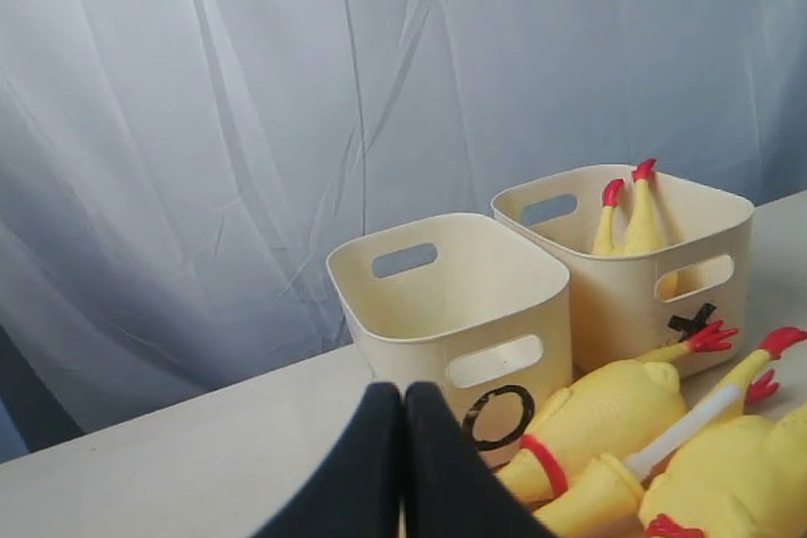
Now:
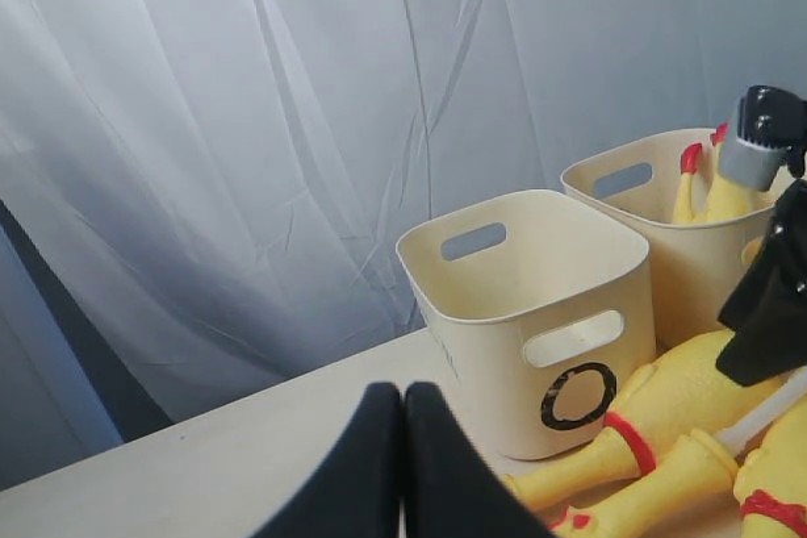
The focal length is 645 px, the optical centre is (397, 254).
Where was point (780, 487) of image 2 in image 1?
[681, 511]
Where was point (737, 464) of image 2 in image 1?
[643, 489]
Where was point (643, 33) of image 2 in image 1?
[575, 70]
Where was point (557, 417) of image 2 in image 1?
[477, 438]
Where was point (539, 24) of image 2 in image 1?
[478, 52]
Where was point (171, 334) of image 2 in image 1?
[85, 340]
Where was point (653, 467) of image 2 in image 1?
[566, 489]
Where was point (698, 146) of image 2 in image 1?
[620, 181]
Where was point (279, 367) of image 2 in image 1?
[200, 378]
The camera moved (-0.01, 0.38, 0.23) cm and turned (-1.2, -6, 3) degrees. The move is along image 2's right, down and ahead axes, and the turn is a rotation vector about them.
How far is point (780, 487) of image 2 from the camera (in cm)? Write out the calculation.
Same point in image 1: (681, 511)
Lens distortion: small
Corrected for the turn = (681, 511) rotated by (1.2, 6, -3) degrees = (777, 491)
Shift in y = 491 - 487 = 4 px, too small to triangulate
Depth ~ 37.6 cm
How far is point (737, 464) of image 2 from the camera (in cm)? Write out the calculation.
Same point in image 1: (643, 489)
Lens distortion: small
Corrected for the turn = (643, 489) rotated by (1.2, 6, -3) degrees = (734, 469)
Shift in y = 469 - 464 = 5 px, too small to triangulate
Depth ~ 41.0 cm
